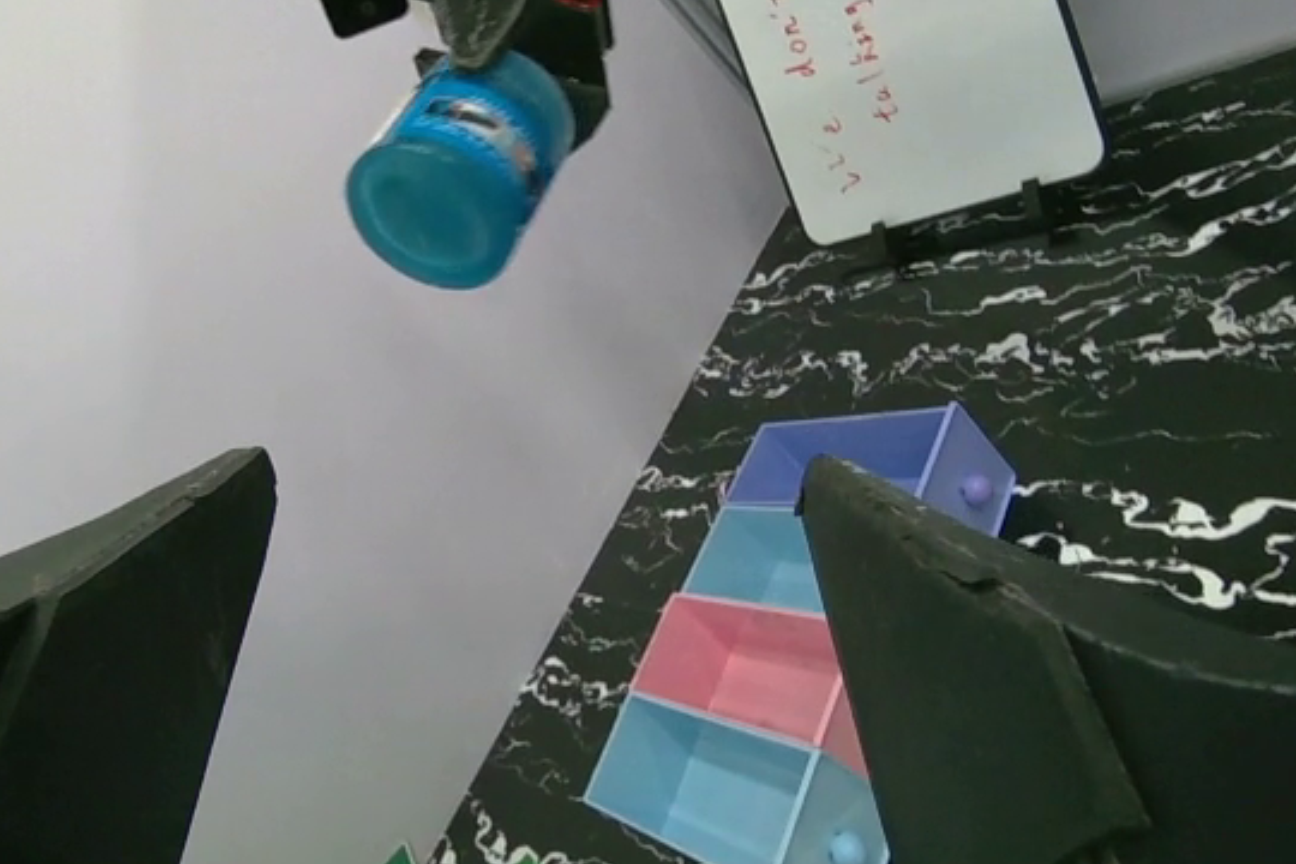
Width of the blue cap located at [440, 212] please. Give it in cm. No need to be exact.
6 cm

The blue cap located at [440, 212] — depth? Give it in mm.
312 mm

